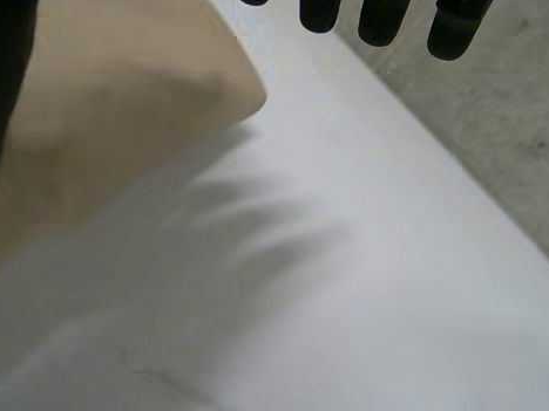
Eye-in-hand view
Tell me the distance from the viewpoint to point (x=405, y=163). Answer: 46.3 centimeters
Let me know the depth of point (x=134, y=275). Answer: 18.5 centimeters
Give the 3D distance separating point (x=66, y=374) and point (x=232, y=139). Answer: 18.2 centimeters
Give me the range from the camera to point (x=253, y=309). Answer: 21.2 centimeters
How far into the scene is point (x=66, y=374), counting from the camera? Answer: 14.6 centimeters
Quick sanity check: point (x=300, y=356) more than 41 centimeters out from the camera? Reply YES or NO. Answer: NO
